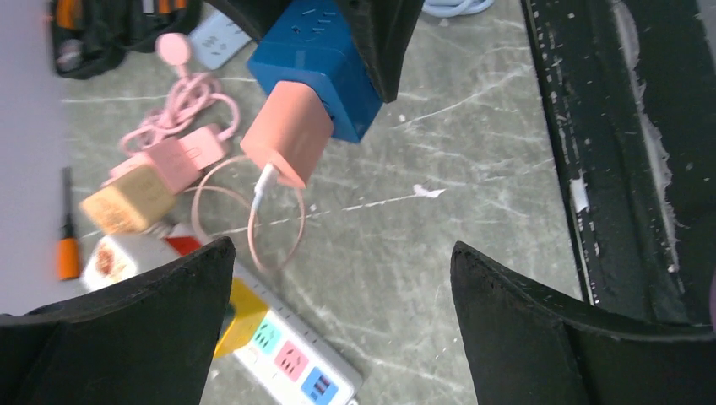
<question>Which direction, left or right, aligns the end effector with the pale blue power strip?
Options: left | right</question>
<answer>left</answer>
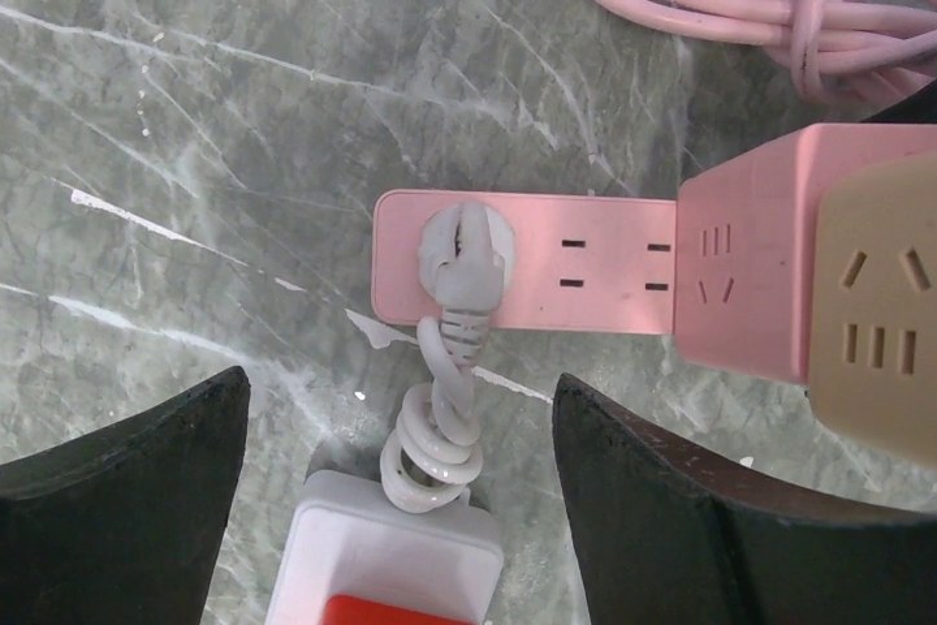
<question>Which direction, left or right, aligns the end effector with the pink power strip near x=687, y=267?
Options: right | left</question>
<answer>right</answer>
